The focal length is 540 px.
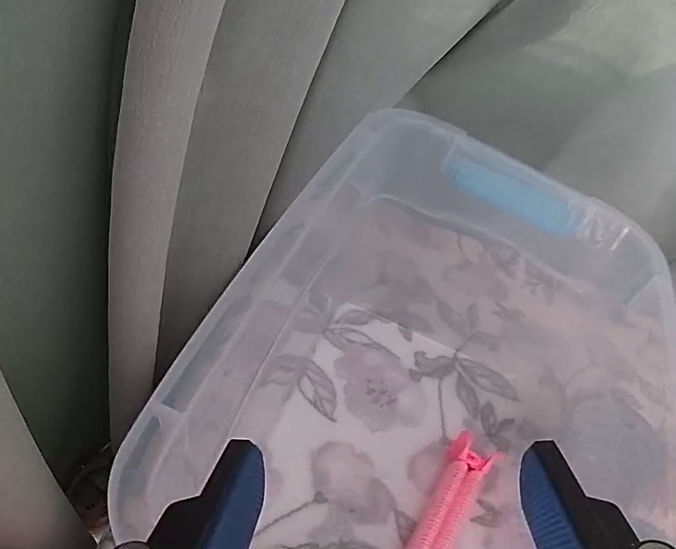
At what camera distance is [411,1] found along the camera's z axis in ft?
0.99

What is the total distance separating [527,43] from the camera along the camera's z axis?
29.6 centimetres

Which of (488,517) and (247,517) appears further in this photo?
(488,517)

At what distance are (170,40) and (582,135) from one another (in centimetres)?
26.6

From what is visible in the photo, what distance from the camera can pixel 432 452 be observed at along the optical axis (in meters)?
0.33

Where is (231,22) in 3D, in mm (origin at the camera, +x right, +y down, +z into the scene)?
(-59, -134, 261)

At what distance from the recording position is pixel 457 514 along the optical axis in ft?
0.93

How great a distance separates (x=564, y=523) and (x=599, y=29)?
0.956ft

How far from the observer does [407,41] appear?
32.6 cm

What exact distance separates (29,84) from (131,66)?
0.05 meters

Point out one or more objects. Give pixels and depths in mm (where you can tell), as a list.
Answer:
- clear storage bin [647, 271]
- pink hair roller [449, 509]: 288 mm

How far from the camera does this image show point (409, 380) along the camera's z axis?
36.5cm

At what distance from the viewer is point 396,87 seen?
353mm

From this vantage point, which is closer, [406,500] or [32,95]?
[32,95]

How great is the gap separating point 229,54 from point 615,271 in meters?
0.24

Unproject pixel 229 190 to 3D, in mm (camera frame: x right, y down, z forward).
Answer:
(-74, -57, 358)

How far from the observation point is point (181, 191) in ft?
1.05

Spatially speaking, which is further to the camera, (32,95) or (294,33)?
(294,33)
